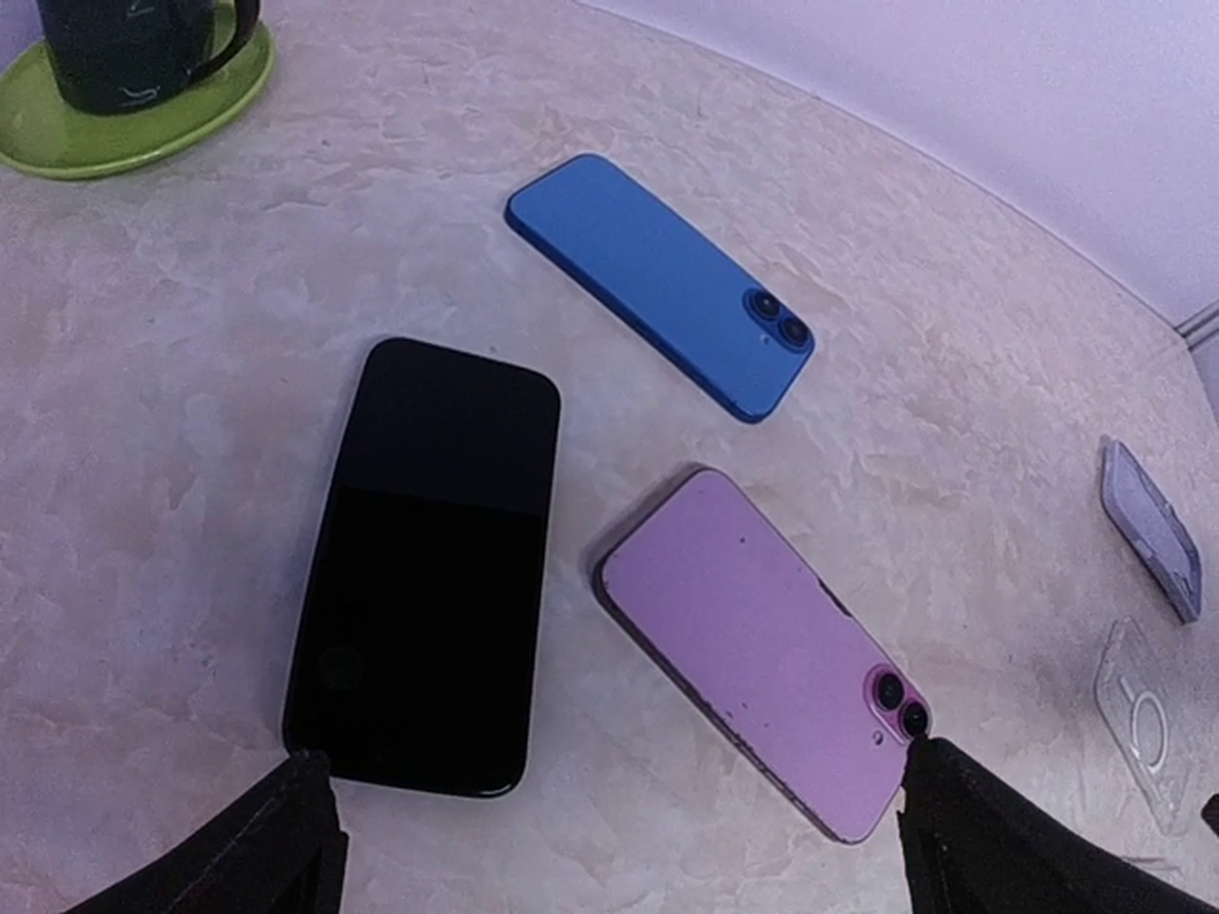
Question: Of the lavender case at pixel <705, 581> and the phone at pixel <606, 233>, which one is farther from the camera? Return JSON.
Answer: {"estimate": "phone"}

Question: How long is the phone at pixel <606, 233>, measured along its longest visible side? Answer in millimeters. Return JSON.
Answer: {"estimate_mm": 145}

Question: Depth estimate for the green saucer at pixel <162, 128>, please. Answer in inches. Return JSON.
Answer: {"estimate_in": 9.0}

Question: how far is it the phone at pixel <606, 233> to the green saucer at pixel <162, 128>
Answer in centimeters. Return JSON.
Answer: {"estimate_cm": 21.2}

